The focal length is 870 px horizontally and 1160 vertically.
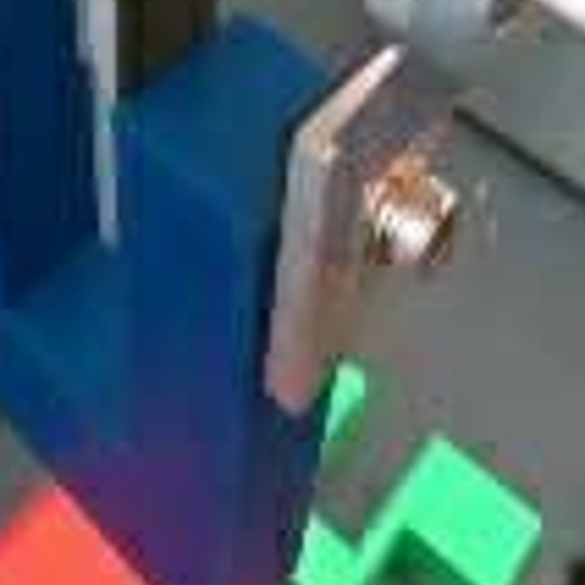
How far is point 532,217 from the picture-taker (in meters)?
0.60

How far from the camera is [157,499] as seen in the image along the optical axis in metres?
0.18

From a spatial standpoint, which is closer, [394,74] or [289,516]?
[394,74]

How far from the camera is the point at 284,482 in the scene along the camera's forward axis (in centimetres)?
17.9

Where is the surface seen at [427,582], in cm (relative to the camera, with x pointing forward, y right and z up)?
(42.1, 6.5, -10.5)

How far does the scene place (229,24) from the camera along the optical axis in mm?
156

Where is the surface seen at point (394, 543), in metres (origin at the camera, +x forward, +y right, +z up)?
(0.420, 0.049, -0.091)

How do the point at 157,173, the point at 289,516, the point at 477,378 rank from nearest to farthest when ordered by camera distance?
the point at 157,173, the point at 289,516, the point at 477,378

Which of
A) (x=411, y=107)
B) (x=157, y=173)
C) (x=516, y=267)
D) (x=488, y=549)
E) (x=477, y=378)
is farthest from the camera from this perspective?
(x=516, y=267)

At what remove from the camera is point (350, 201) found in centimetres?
11.7

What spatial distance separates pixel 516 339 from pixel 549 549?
0.11 meters

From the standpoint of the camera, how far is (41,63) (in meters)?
0.18

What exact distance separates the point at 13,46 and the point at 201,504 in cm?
8.0

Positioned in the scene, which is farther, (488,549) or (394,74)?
(488,549)

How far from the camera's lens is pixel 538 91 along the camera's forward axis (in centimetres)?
62.6

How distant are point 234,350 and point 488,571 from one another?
293mm

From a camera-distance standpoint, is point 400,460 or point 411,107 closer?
point 411,107

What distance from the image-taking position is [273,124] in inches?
5.58

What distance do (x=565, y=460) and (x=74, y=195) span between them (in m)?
0.35

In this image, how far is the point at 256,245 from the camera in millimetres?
129

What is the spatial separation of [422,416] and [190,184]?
0.37 metres

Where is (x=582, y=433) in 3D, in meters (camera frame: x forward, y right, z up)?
(0.498, 0.158, -0.060)

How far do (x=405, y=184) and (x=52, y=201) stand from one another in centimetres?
10.9
